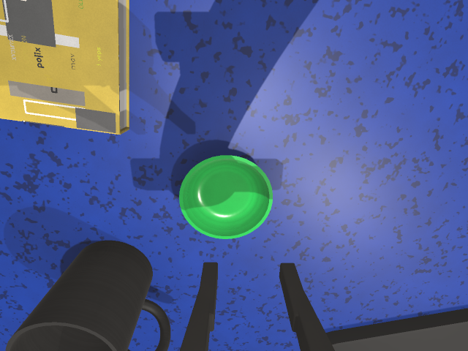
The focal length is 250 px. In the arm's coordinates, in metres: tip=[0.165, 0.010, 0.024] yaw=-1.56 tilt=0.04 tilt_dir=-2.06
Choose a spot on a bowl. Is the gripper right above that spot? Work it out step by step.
Bowl: at (226, 197)
Where the gripper would land: (237, 187)
Offset right in the image ≈ -0.010 m
Offset up in the image ≈ -0.010 m
Image right, in the arm's axes = (cos(yaw), sin(yaw)) = (cos(-1.56), sin(-1.56)) = (0.011, -1.000)
Image up, in the arm's axes = (-sin(yaw), cos(yaw)) = (1.000, 0.011)
Move = offset right × image right + offset up × image up = -0.010 × (0.011, -1.000) + (-0.010) × (1.000, 0.011) = (-0.010, 0.010) m
Target = tip + move = (0.165, 0.010) + (-0.010, 0.010) = (0.155, 0.020) m
Distance to move = √((-0.010)² + 0.010²) = 0.014 m
Lined up (within 0.02 m)? 0.014 < 0.02, so yes
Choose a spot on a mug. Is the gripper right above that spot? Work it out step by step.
Mug: at (93, 304)
Where the gripper would land: (237, 187)
Offset right in the image ≈ -0.108 m
Offset up in the image ≈ -0.064 m
Image right, in the arm's axes = (cos(yaw), sin(yaw)) = (cos(-1.56), sin(-1.56)) = (0.011, -1.000)
Image up, in the arm's axes = (-sin(yaw), cos(yaw)) = (1.000, 0.011)
Move = offset right × image right + offset up × image up = -0.108 × (0.011, -1.000) + (-0.064) × (1.000, 0.011) = (-0.065, 0.107) m
Target = tip + move = (0.165, 0.010) + (-0.065, 0.107) = (0.100, 0.117) m
Distance to move = √((-0.065)² + 0.107²) = 0.125 m
Lined up (within 0.02 m)? 0.125 ≥ 0.02, so no
